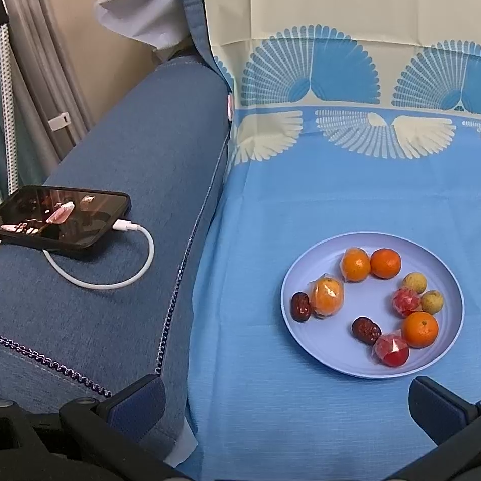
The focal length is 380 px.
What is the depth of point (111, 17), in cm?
51.7
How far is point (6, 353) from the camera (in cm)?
21.7
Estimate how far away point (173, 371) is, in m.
0.339
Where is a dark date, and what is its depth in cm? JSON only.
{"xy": [301, 306], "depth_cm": 39.3}
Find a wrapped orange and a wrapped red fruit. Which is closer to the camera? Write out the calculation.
Wrapped orange: at (327, 295), depth: about 38.4 cm
Wrapped red fruit: at (392, 349), depth: about 34.7 cm
Comparison: 34.7 < 38.4
Closer: wrapped red fruit
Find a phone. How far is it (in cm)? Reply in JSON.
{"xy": [57, 214], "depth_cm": 29.7}
